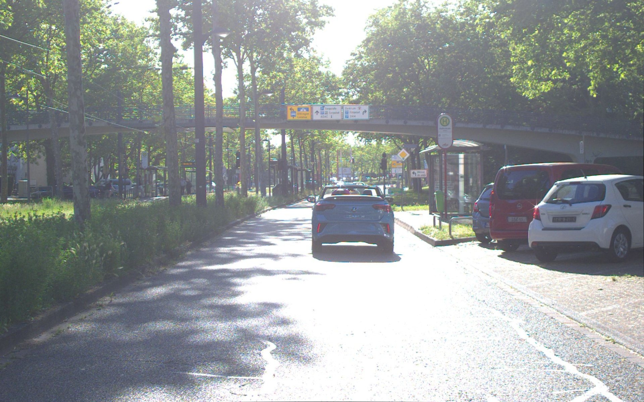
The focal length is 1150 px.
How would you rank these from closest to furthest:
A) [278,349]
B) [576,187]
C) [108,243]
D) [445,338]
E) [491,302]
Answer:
[278,349]
[445,338]
[491,302]
[108,243]
[576,187]

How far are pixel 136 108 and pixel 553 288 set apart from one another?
63544mm

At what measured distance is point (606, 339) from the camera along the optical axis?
447 inches

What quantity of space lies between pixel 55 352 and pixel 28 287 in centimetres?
157

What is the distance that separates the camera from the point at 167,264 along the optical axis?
19.9 metres

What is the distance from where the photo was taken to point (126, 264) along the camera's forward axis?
16177 mm

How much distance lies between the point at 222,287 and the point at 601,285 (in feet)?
17.8

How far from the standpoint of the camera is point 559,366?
9707mm

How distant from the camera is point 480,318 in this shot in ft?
43.0

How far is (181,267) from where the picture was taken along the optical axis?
65.4 ft

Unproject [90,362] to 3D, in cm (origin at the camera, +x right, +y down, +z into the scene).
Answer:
(-196, 141, 983)

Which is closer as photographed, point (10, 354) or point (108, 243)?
point (10, 354)

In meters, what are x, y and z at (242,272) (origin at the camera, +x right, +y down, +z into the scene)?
(-1.30, 1.26, 19.29)

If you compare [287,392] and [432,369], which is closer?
[287,392]

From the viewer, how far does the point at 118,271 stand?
15.8 meters

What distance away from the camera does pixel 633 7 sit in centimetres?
3580

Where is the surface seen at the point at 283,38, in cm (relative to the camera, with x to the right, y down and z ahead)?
(-184, -789, 5755)

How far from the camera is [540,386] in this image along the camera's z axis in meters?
8.72

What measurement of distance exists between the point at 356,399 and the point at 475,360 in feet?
6.82

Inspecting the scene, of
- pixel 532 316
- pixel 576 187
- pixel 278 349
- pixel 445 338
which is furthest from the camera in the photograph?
pixel 576 187

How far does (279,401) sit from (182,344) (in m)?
2.99

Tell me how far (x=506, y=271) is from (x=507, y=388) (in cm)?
1087
